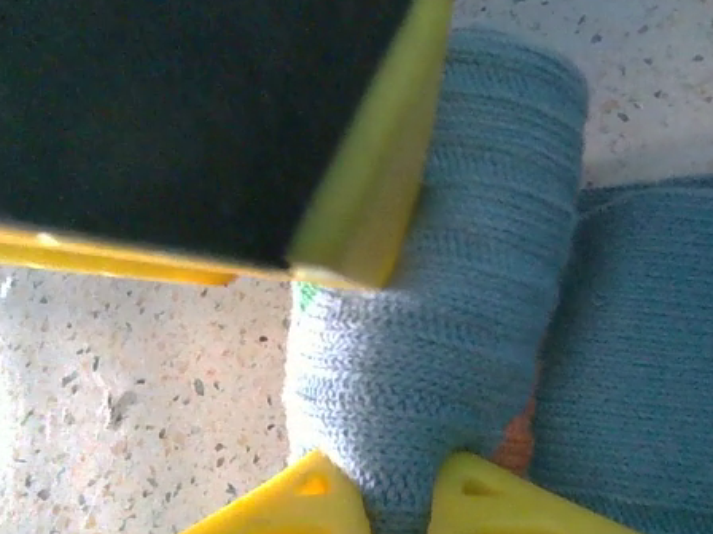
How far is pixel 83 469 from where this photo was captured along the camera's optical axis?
15.9cm

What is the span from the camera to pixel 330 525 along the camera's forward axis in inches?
2.79

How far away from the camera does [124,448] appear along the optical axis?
0.155 m

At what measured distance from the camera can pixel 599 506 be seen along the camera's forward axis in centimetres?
9.8

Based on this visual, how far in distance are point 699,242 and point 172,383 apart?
4.73 inches

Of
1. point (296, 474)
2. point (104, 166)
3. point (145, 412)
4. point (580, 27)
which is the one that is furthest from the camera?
point (145, 412)

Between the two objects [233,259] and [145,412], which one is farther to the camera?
[145,412]

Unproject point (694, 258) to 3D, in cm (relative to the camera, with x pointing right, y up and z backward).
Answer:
(5.9, 0.2, -10.4)

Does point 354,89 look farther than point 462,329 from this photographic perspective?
No

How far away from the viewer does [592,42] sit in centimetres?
13.2

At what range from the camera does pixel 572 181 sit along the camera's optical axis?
9.2 centimetres

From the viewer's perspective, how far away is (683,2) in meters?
0.124

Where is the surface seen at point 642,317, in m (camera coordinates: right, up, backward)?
(0.049, -0.009, -0.104)

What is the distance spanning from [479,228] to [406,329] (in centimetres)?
1.7

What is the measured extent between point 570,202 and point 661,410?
0.124 feet

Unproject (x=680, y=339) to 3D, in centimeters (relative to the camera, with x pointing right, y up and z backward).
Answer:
(5.4, -1.2, -10.0)

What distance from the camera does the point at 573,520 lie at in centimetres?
7.0

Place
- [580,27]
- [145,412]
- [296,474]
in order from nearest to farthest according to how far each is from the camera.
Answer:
[296,474] < [580,27] < [145,412]

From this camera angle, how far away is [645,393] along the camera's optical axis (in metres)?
0.100

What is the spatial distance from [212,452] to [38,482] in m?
0.057
